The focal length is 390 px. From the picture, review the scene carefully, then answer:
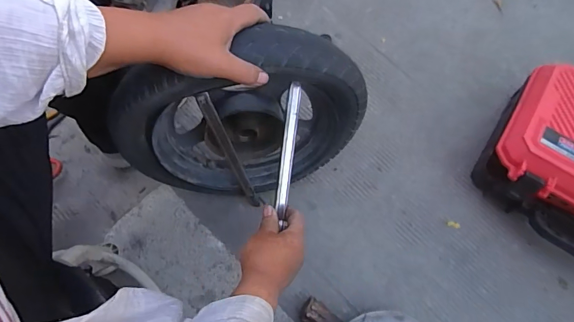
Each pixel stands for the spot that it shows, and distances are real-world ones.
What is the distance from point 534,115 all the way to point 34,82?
0.662 metres

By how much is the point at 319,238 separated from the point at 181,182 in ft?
0.860

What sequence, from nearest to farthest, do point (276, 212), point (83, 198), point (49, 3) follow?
1. point (49, 3)
2. point (276, 212)
3. point (83, 198)

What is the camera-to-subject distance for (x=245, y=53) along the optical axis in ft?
1.327

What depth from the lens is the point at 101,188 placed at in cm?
72.2

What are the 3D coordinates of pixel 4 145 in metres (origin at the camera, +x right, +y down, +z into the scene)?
(-0.270, -0.015, 0.372)

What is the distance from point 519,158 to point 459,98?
0.206 m

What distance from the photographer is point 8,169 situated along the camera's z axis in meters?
0.375

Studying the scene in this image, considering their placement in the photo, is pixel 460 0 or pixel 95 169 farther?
pixel 460 0

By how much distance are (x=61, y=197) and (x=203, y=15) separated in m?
0.527

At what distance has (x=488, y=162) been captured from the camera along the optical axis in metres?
0.667

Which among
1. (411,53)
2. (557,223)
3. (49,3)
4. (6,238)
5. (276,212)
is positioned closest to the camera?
(49,3)

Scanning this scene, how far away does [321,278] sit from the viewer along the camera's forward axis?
0.679 metres

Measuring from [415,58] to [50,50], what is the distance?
2.222 ft

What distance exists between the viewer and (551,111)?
0.615 meters

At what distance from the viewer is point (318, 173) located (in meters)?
0.723

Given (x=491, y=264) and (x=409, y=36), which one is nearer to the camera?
(x=491, y=264)

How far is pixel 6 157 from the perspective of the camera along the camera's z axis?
37.4 centimetres

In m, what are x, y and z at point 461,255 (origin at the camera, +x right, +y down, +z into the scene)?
(0.304, 0.166, 0.678)

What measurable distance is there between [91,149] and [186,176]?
0.254 metres

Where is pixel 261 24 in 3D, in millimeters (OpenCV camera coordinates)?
(-28, -150, 425)

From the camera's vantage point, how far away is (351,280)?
2.235ft
